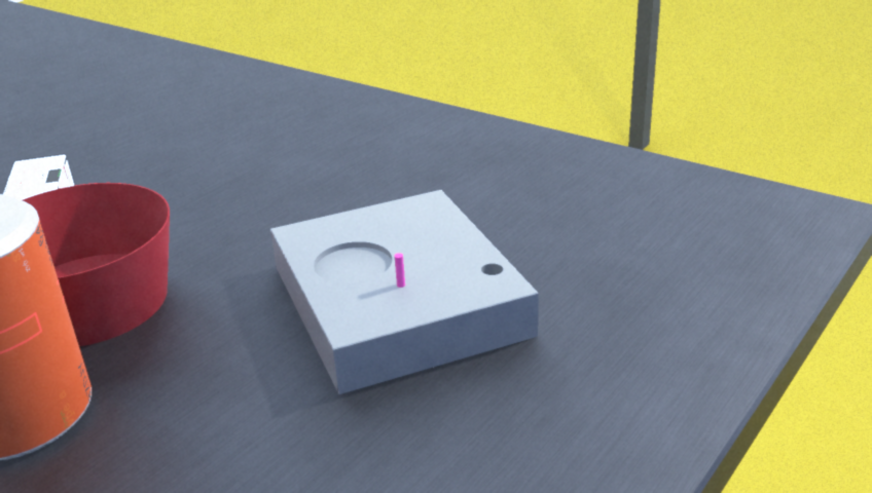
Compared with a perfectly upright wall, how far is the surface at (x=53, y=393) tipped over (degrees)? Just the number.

0

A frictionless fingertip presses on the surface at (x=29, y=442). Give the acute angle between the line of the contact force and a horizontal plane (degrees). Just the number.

0

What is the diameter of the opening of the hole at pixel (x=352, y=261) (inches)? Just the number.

1.8

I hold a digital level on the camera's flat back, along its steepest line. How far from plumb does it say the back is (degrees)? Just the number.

31

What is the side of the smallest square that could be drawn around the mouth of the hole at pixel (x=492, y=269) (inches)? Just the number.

0.5

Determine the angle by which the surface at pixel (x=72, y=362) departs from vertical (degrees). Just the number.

0

